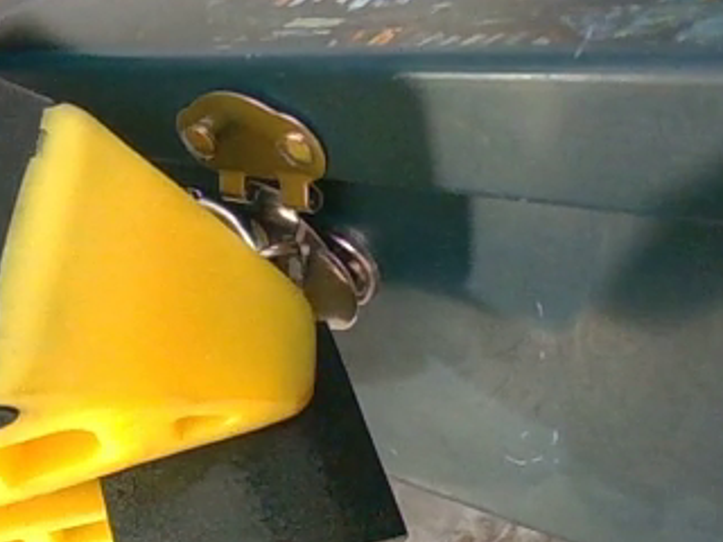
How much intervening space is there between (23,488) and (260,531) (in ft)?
0.081

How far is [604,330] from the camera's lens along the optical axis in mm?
99

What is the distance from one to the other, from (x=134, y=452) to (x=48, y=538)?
1.00 inches

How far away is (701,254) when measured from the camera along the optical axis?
0.086 m

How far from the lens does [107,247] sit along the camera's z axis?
0.274 ft

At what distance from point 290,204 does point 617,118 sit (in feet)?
0.136

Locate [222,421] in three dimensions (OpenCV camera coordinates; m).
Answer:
(-0.015, 0.016, 0.090)

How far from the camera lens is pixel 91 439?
3.39 inches

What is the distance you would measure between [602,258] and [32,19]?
3.71 inches

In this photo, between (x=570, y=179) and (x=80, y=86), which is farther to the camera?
(x=80, y=86)

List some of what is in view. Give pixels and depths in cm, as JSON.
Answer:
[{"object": "key", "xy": [260, 488], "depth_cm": 9.2}]

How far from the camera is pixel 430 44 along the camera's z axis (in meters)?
0.086

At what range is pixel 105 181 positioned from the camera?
0.284ft

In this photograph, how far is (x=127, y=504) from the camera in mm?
92

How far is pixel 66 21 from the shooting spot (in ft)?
0.418

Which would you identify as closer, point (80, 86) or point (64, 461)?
point (64, 461)

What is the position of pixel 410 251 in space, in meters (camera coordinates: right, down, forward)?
(0.006, -0.002, 0.106)
